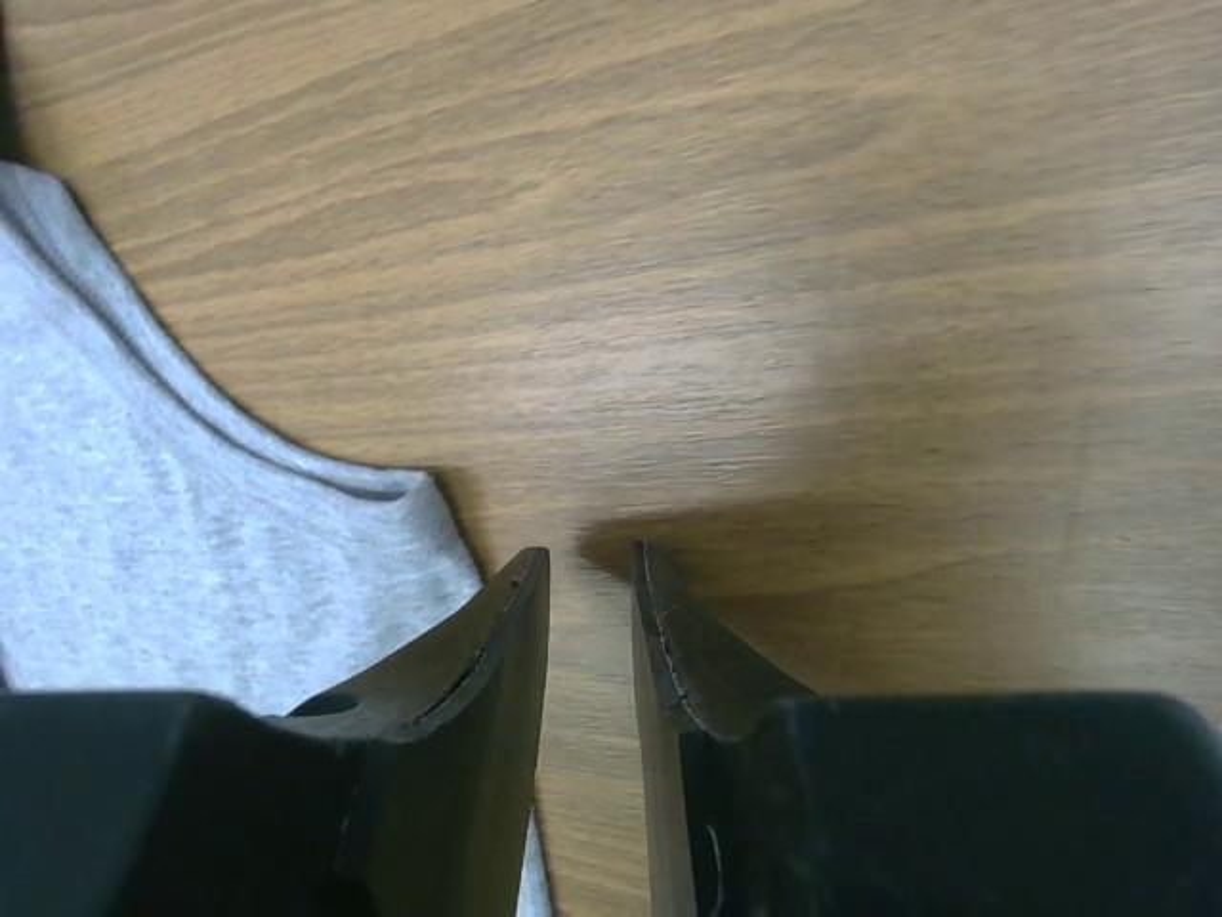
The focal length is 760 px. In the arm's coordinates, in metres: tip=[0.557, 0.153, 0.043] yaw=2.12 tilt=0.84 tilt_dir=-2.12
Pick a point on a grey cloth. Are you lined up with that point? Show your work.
Grey cloth: pixel (184, 549)
Going straight down, the gripper lands at: (602, 553)
Gap right in the picture: about -0.136 m
Gap up in the picture: about -0.014 m
Picture right, in the arm's axes = (cos(yaw), sin(yaw)) = (cos(2.12), sin(2.12)) = (-0.522, 0.853)
Picture up, in the arm's axes = (-sin(yaw), cos(yaw)) = (-0.853, -0.522)
Move = gap right * picture right + gap up * picture up = -0.136 * (-0.522, 0.853) + (-0.014) * (-0.853, -0.522) = (0.083, -0.109) m
New position = tip + move = (0.557, 0.153) + (0.083, -0.109) = (0.640, 0.044) m
Length of the move = sqrt(0.083^2 + (-0.109)^2) = 0.137 m
Lined up (within 0.02 m)? 0.137 >= 0.02, so no
